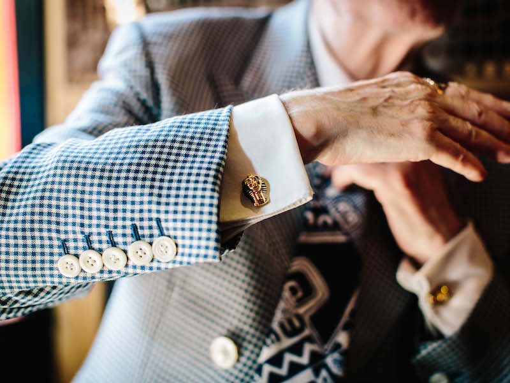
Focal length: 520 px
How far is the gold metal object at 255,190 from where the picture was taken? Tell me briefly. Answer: Somewhere near 33.7 centimeters.
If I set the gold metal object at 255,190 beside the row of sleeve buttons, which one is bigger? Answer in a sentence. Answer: It's the row of sleeve buttons.
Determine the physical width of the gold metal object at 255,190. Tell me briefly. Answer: Approximately 1.5 centimeters.
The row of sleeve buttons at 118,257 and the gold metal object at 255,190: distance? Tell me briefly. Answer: Estimated: 9.6 centimeters.
